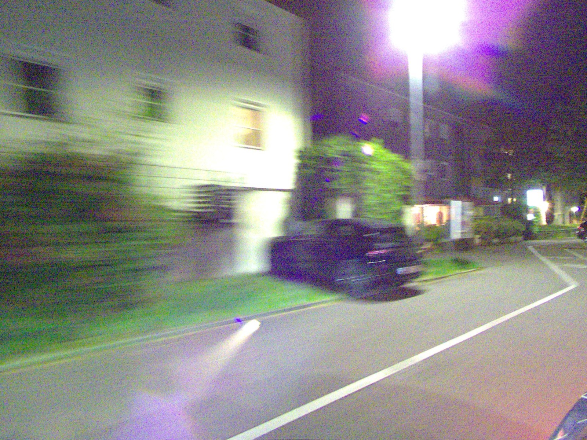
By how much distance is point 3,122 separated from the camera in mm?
6966

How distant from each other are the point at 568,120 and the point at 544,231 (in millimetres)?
11802

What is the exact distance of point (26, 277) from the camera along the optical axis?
400cm

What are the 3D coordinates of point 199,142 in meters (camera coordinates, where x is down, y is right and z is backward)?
(-1.95, -2.46, -9.51)

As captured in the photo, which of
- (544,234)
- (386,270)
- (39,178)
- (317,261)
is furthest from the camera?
(544,234)

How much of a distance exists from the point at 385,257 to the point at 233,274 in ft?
10.8

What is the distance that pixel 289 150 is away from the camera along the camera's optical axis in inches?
452

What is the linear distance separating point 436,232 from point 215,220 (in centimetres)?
1207

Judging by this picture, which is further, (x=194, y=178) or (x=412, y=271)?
(x=194, y=178)

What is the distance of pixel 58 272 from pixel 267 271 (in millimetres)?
5767

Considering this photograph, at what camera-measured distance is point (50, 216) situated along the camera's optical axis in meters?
4.25

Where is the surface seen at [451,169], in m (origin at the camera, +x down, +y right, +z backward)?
(-4.08, 13.24, -30.27)

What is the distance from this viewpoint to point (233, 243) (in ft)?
26.3

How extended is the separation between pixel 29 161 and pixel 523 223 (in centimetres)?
2748

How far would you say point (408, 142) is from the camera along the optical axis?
24.8m

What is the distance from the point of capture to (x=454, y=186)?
1134 inches

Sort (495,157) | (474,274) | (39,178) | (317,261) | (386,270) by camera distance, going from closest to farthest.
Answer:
(39,178)
(386,270)
(317,261)
(474,274)
(495,157)

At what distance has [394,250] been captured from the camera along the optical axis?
685 cm

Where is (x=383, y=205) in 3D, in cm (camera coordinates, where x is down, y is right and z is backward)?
(-45, 296, -1185)

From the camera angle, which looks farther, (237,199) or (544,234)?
(544,234)

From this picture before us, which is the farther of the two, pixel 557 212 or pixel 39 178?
pixel 557 212

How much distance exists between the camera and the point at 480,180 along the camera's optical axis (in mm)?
34092

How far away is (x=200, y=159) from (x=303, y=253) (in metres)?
3.66
